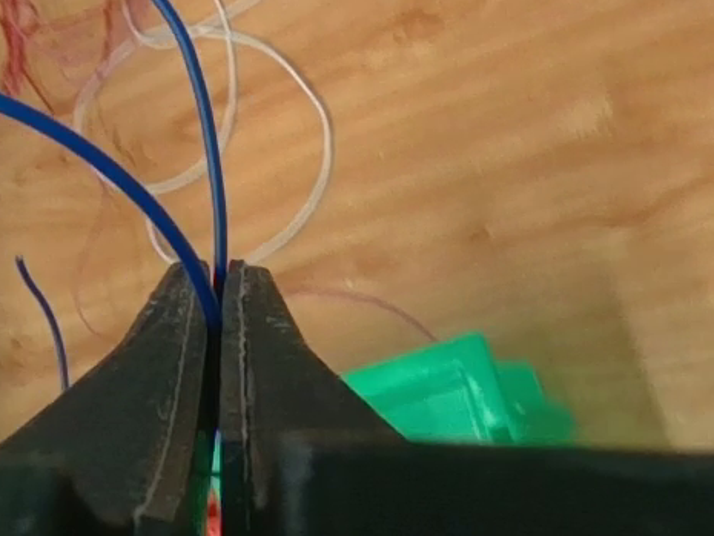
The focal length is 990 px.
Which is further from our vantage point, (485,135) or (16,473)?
(485,135)

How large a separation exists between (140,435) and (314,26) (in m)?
0.412

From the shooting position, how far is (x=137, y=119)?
0.520 meters

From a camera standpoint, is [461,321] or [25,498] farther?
[461,321]

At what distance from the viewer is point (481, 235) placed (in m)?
0.431

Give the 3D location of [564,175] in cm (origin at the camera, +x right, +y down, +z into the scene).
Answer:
(8.3, -3.8, 41.7)

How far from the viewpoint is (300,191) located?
47.2 cm

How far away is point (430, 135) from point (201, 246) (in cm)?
13.1

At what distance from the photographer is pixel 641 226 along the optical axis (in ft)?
1.322

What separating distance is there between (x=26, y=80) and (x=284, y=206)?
0.198m

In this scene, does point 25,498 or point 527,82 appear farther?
point 527,82

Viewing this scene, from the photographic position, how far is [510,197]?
16.78 inches

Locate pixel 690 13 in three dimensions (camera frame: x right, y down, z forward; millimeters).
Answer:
(128, -100, 399)

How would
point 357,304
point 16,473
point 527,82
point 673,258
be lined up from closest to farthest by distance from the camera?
1. point 16,473
2. point 673,258
3. point 527,82
4. point 357,304

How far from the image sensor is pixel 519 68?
42.8cm

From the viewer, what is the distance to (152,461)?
0.250ft

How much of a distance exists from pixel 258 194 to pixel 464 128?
108mm

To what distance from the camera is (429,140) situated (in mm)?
444

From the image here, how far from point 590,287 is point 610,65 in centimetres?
9.0

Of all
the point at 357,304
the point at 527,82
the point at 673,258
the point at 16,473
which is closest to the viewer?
the point at 16,473

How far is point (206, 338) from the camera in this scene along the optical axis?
0.366ft

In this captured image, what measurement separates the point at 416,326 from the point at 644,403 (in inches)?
3.78

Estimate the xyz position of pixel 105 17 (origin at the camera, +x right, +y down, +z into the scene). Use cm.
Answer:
(-14.1, -14.1, 53.5)
